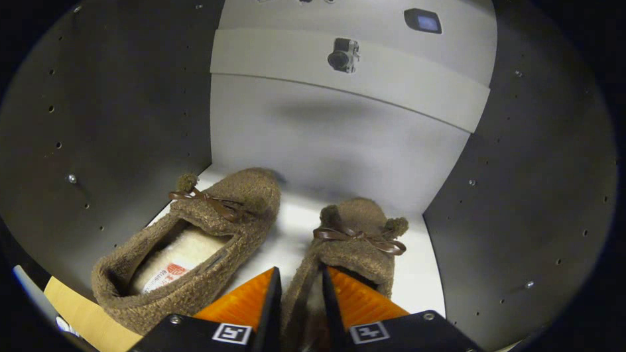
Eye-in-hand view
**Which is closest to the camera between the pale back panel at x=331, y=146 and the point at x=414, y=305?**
point at x=414, y=305

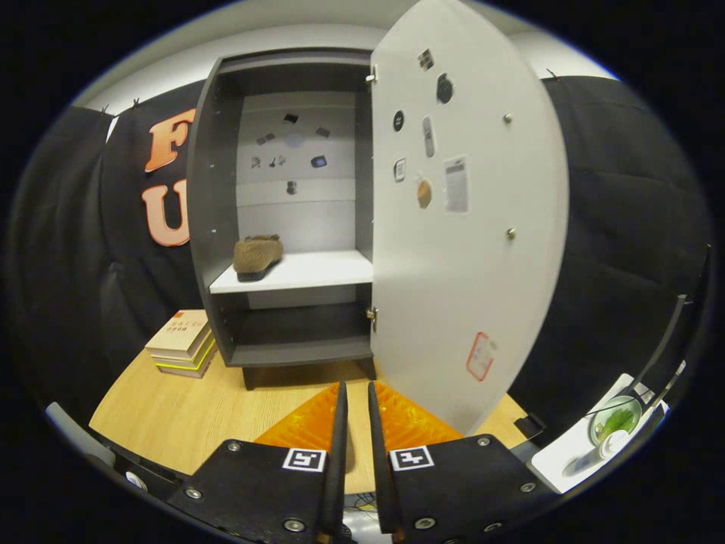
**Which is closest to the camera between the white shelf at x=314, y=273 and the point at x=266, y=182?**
white shelf at x=314, y=273

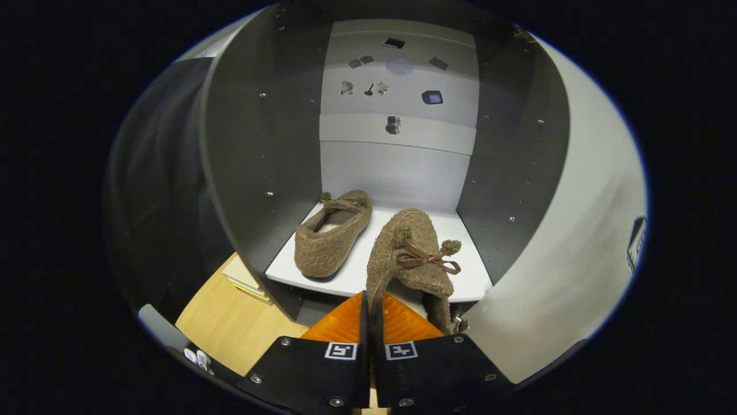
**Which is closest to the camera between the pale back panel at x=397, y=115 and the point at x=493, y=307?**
point at x=493, y=307

